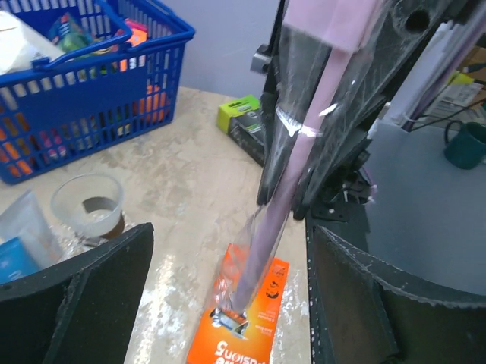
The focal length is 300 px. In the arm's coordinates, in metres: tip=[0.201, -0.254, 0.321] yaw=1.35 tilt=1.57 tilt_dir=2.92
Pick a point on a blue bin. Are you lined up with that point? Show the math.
Blue bin: pixel (68, 108)
Going straight down, the gripper lands at: (206, 362)
Gap right in the picture: about -0.244 m
Gap up in the picture: about 0.312 m
Picture right, in the arm's axes = (cos(yaw), sin(yaw)) = (cos(1.35), sin(1.35)) = (0.219, 0.976)
Picture up, in the arm's axes = (-sin(yaw), cos(yaw)) = (-0.976, 0.219)
Move = gap right * picture right + gap up * picture up = -0.244 * (0.219, 0.976) + 0.312 * (-0.976, 0.219) = (-0.358, -0.170) m
New position = tip + move = (0.201, -0.254) + (-0.358, -0.170) = (-0.157, -0.424) m
Length of the move = sqrt((-0.358)^2 + (-0.170)^2) = 0.396 m
Lined up (within 0.02 m)? 0.396 >= 0.02, so no
